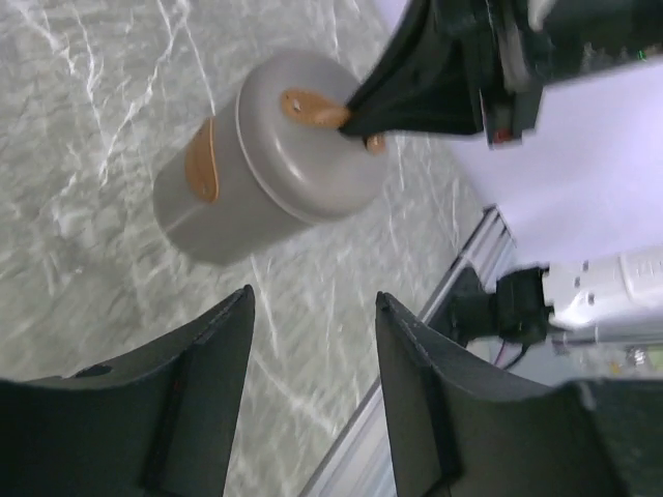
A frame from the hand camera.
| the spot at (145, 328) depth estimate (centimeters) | 29.7 |
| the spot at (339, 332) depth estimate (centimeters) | 42.5 |
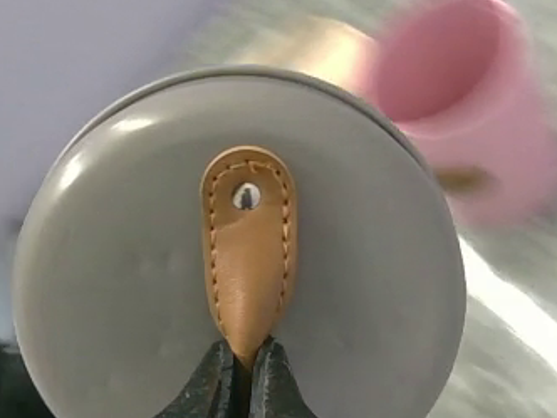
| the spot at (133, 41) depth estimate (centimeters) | 81.2 |
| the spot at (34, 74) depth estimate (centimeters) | 77.4 |
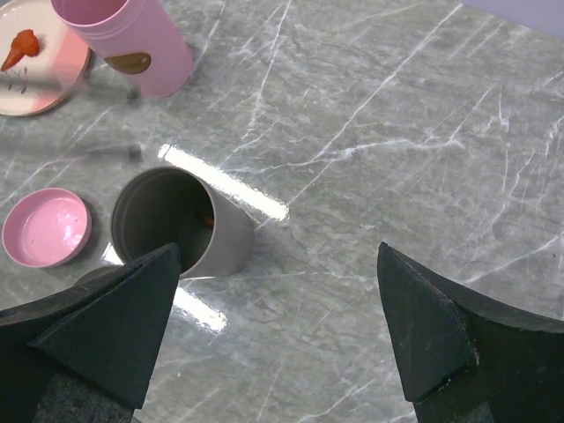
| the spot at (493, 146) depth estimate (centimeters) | 44.6 |
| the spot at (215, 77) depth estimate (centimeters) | 51.1 |
